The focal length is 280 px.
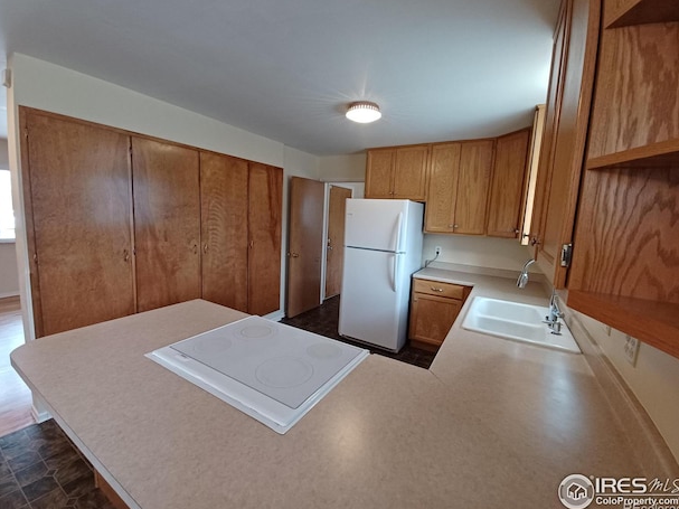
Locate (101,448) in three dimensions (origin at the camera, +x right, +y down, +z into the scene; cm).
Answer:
(-56, 46, 67)

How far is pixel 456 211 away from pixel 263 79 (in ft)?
7.31

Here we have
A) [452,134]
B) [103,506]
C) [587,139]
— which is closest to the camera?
[587,139]

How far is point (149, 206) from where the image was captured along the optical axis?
7.47ft

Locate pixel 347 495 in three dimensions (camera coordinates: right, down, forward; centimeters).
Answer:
(2, 49, 59)

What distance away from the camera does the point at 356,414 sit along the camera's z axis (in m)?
0.83

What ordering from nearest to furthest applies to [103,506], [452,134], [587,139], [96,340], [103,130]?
1. [587,139]
2. [96,340]
3. [103,506]
4. [103,130]
5. [452,134]

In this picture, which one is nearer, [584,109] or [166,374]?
[584,109]

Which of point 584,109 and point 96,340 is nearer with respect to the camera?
point 584,109

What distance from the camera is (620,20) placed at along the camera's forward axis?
0.52m

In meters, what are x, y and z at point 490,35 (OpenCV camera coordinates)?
(0.69, -1.01, 1.28)

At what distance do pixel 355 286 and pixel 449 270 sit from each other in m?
1.15

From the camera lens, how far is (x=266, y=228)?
134 inches

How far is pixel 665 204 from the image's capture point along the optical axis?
1.71ft

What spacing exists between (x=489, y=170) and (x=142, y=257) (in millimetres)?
3275

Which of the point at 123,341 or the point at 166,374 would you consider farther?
the point at 123,341

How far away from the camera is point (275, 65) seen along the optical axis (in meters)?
1.61

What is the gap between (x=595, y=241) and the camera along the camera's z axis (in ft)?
1.89

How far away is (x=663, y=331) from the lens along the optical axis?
38cm

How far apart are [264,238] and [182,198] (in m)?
1.07

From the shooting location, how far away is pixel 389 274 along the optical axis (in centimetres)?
294

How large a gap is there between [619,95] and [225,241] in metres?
2.97

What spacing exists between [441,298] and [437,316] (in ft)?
0.65
